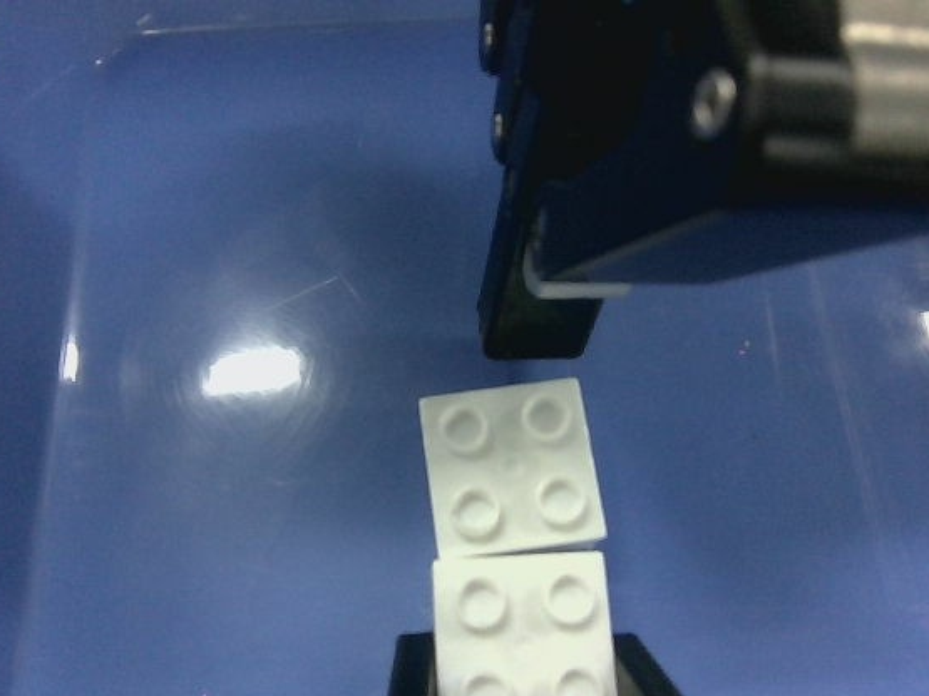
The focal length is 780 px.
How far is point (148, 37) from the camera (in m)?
0.20
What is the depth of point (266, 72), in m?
0.20
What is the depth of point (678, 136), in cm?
6.1
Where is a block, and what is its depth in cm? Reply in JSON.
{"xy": [524, 665], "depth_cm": 13.4}
